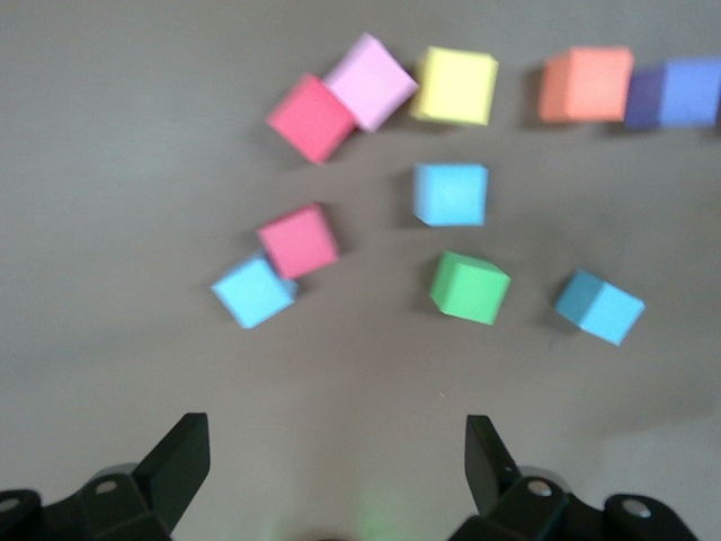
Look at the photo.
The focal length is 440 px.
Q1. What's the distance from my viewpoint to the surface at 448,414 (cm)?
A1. Estimated at 60.6 cm.

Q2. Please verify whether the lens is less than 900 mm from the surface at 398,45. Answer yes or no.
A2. yes

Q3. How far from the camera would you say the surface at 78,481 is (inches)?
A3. Maybe 23.2 in.

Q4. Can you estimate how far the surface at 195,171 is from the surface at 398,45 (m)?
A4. They're about 0.262 m apart.

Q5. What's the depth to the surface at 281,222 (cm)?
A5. 46.6 cm from the camera.

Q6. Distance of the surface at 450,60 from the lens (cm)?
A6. Roughly 42.1 cm.

